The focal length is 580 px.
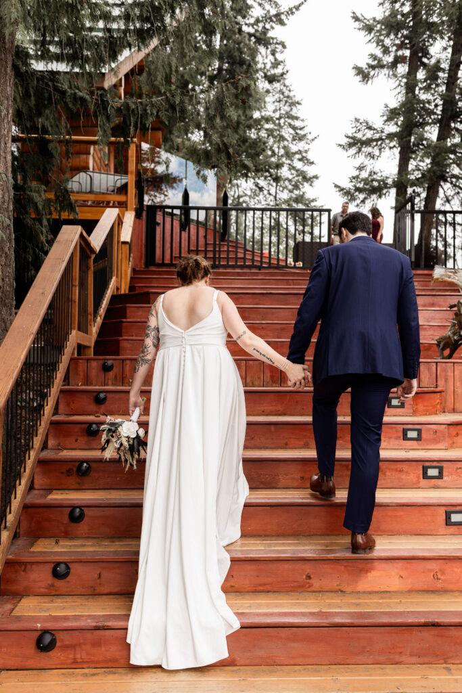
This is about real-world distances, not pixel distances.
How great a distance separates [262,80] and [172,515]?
1884 centimetres

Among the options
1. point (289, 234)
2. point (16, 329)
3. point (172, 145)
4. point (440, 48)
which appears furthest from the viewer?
point (289, 234)

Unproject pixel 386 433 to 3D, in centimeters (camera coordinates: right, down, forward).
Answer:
(102, 57, 380)

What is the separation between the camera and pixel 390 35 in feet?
52.9

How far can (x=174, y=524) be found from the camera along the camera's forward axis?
8.50ft

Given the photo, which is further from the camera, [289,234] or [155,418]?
[289,234]

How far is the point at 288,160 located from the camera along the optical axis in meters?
24.0

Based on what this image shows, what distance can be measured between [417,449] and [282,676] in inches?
70.7

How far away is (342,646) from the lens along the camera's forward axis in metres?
2.61

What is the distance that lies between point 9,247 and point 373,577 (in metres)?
3.29

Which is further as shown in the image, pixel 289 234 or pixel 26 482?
pixel 289 234

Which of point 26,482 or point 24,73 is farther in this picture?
point 24,73

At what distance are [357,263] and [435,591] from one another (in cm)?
170

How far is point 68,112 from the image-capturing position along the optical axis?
17.9ft

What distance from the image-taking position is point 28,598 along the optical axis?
9.41ft

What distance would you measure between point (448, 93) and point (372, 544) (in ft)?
46.6

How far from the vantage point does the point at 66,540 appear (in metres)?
3.17

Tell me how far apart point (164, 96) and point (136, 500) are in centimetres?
383

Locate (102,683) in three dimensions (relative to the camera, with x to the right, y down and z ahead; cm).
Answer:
(-54, 141, 243)

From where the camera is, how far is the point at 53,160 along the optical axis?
586 centimetres

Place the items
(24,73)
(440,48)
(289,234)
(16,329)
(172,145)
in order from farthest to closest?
(289,234)
(440,48)
(172,145)
(24,73)
(16,329)

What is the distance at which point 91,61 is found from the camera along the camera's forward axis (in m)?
5.14

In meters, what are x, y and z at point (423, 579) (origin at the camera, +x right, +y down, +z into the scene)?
(0.97, 1.17, 2.93)
